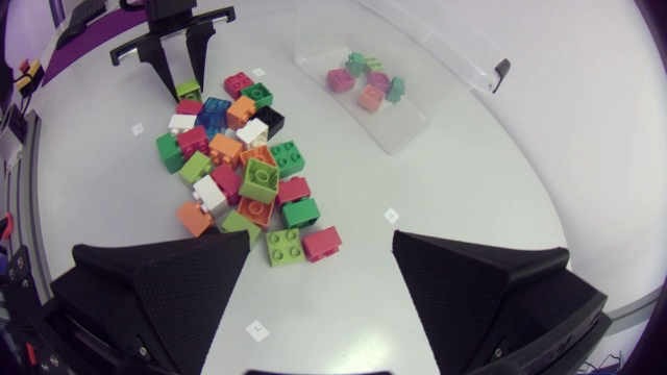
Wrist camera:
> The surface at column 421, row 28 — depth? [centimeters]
about 16.5cm
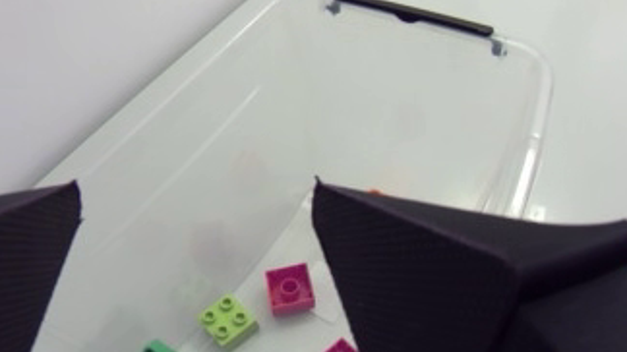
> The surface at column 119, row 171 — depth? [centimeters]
about 21.0cm
